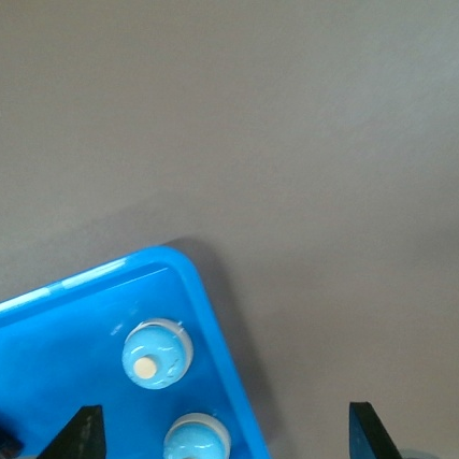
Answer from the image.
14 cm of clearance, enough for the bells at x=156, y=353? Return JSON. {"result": true}
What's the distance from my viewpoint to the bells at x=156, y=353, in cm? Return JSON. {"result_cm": 36.2}
